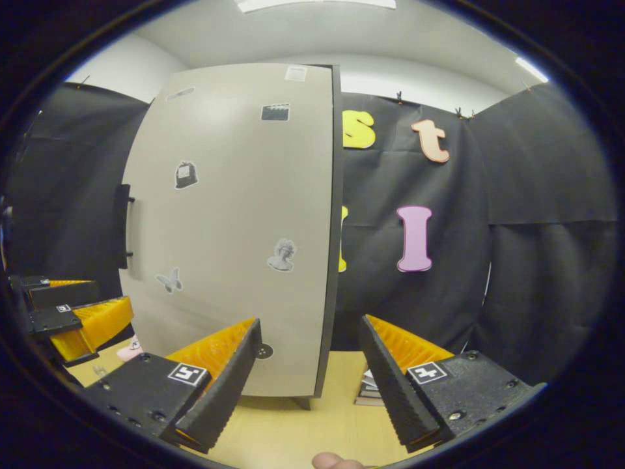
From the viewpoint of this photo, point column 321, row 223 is 21.4 cm away.
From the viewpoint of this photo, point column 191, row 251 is 20.9 cm away.
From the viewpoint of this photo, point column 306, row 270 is 21.7 cm away.
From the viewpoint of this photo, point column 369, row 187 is 83.1 cm away.
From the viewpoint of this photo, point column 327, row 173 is 21.0 cm away.
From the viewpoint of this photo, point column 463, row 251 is 73.4 cm away.
